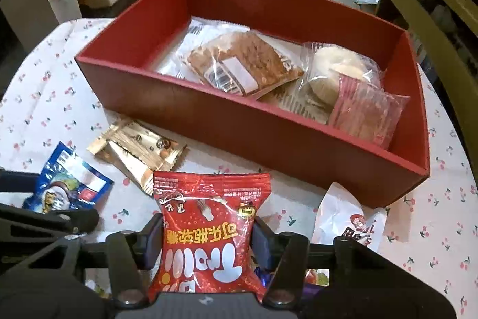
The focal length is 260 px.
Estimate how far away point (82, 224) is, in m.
0.16
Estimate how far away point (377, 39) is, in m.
0.21
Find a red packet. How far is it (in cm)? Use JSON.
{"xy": [207, 211], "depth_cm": 13.7}
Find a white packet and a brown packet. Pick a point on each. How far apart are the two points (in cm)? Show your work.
White packet: pixel (339, 216), depth ≈ 15.9 cm
Brown packet: pixel (133, 148), depth ≈ 20.7 cm
Offset in the image plane ≈ 16.1 cm
Depth offset = 20.7 - 15.9 = 4.8 cm
Distance = √(offset in the image plane² + depth offset²) = √(16.1² + 4.8²) = 16.8 cm
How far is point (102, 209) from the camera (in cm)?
19.5
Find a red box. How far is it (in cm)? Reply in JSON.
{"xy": [272, 137], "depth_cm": 16.5}
